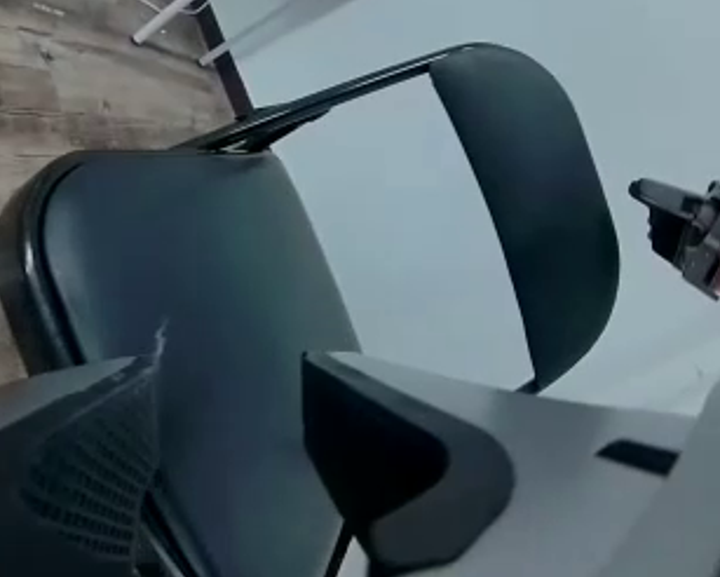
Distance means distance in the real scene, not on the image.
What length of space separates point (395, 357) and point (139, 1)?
159.4 centimetres

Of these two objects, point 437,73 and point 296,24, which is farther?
point 296,24

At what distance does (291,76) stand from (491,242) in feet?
3.01

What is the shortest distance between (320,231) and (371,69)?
0.61m

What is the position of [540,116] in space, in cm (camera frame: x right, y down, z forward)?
(25.2, -20.8, 44.2)

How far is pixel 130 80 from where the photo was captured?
2.214 ft

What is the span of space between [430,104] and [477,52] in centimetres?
79.7

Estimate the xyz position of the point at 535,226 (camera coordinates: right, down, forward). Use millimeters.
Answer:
(239, -73, 487)

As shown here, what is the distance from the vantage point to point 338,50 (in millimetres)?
1084

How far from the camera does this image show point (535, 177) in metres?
0.47

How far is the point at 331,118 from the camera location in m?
1.18

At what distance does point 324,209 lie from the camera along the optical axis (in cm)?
129.2

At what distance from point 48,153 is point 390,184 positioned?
1041 mm

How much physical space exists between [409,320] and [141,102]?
1149 millimetres

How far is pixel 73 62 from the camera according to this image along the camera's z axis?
502 millimetres

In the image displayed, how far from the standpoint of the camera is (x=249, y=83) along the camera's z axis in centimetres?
115.8

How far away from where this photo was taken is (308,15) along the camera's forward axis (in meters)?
1.04

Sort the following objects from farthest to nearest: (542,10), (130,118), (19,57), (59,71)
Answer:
(542,10) → (130,118) → (59,71) → (19,57)

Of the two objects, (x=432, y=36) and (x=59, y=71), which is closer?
(x=59, y=71)

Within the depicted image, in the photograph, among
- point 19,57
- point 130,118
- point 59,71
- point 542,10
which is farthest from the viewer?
point 542,10

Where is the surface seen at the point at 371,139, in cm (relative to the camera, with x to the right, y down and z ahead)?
(6.0, -50.4, 118.4)

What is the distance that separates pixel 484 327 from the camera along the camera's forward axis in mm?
1340

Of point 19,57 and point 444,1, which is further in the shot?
point 444,1
